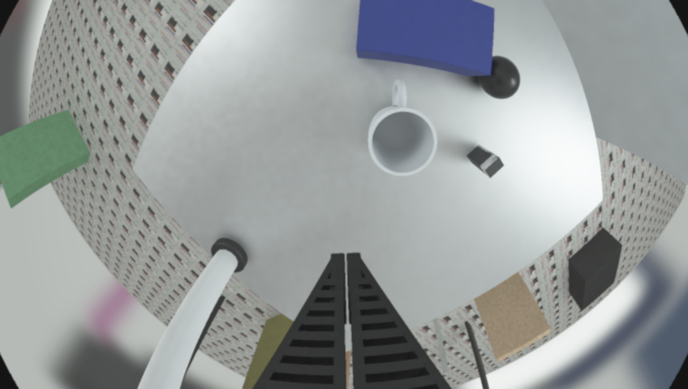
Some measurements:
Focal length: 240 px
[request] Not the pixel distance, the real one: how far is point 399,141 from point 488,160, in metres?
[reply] 0.139 meters
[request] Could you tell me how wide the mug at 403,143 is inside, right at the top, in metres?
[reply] 0.073 meters
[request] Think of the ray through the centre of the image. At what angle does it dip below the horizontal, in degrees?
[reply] 64 deg
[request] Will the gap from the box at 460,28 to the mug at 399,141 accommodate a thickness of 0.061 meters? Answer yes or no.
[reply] No
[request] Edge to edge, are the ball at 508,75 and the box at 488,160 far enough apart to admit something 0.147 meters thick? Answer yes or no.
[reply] No
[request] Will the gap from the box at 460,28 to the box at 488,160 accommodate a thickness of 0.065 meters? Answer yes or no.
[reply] Yes
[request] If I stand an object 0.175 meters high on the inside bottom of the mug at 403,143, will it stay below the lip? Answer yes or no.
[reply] No
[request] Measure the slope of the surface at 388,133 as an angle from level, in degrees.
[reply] 0 deg
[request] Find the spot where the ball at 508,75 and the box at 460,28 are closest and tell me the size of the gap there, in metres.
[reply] 0.006 meters
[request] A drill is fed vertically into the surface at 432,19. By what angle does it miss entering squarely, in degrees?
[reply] 0 deg
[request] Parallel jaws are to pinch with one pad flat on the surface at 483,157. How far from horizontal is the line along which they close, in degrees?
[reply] 0 deg
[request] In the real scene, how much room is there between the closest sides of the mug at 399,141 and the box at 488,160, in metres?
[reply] 0.093 meters
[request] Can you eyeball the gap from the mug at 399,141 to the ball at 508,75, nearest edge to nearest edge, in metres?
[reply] 0.113 meters
